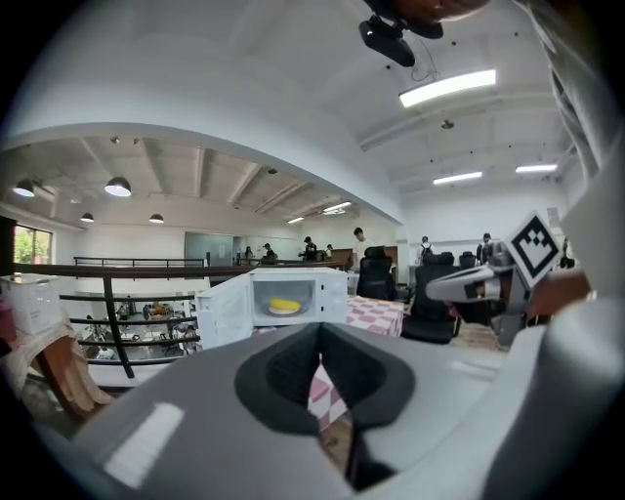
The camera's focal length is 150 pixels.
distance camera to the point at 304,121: 1.79 m
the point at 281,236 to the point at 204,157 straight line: 3.75 m
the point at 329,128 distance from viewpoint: 2.19 m
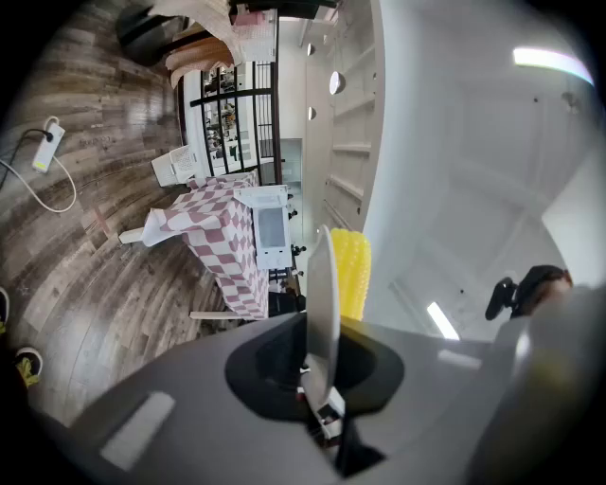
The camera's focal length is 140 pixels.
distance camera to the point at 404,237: 2.43 m
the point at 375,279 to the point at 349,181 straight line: 3.57 m
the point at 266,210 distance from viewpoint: 0.99 m
